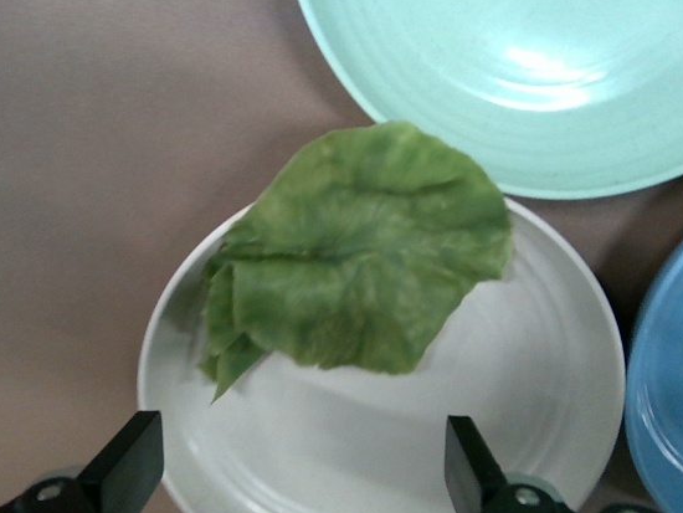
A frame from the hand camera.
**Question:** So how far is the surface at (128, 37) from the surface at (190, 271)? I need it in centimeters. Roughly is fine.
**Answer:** About 9 centimetres

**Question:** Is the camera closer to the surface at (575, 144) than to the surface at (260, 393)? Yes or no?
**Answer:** Yes

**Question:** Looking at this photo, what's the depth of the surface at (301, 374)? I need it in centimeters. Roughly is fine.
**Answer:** About 21 centimetres

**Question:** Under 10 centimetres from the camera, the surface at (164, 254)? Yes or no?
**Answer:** No

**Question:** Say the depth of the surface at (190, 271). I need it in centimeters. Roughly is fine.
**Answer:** About 18 centimetres

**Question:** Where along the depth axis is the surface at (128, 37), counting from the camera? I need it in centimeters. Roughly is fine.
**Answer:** About 18 centimetres

